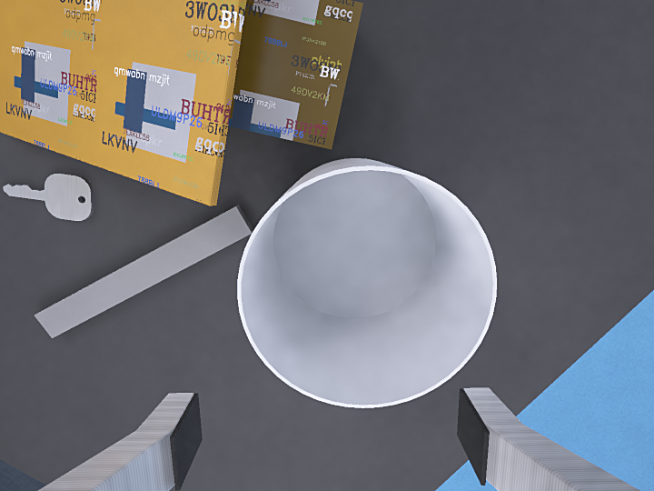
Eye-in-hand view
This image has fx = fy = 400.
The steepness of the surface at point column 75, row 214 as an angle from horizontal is 0 degrees.
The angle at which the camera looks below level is 74 degrees.
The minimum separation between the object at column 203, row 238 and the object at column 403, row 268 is 0.011 m.
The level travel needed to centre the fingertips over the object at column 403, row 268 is 0.025 m.
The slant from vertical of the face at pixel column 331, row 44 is 90 degrees.
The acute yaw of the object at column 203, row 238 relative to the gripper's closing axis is 27 degrees.
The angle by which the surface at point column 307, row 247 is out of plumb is 90 degrees.
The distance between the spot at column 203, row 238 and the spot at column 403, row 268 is 0.114 m.
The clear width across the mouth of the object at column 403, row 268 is 0.095 m.
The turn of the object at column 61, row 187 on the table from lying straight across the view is 8 degrees.
